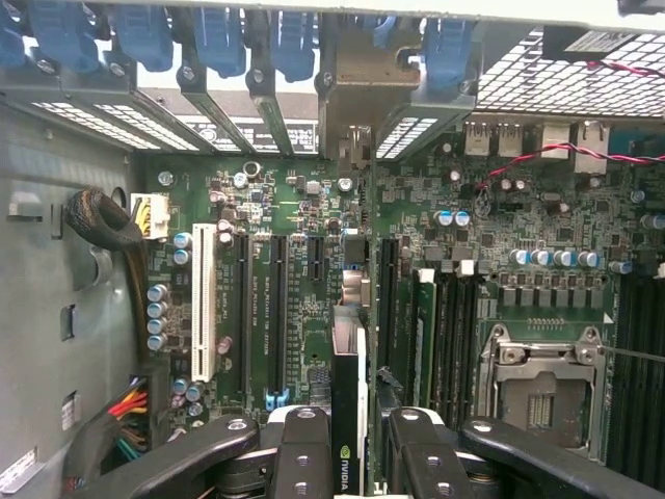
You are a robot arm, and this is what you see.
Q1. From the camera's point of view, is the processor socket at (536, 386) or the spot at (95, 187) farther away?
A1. The processor socket at (536, 386).

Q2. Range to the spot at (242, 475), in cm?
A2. Approximately 9.3 centimeters.

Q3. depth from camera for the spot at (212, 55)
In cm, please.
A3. Approximately 10.8 centimeters.

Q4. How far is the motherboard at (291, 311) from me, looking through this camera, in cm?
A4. Approximately 23.4 centimeters.

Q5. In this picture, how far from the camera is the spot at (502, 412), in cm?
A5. Approximately 24.0 centimeters.

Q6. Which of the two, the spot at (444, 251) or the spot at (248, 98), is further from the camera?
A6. The spot at (444, 251).

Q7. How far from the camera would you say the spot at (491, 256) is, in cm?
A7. Approximately 23.5 centimeters.

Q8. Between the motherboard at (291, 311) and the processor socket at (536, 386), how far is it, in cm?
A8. Approximately 15.1 centimeters.

